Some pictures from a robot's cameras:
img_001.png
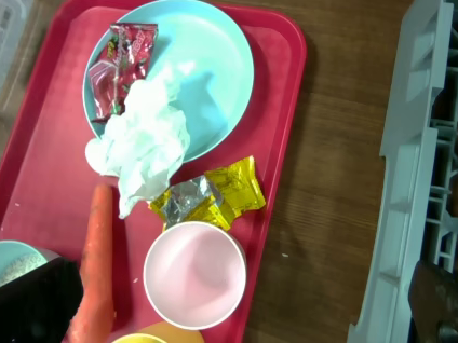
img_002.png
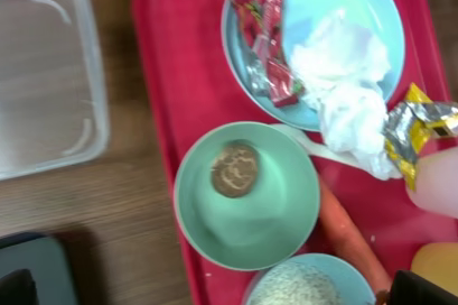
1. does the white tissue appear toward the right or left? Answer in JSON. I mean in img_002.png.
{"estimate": "right"}
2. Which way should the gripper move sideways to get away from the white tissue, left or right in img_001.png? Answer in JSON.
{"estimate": "right"}
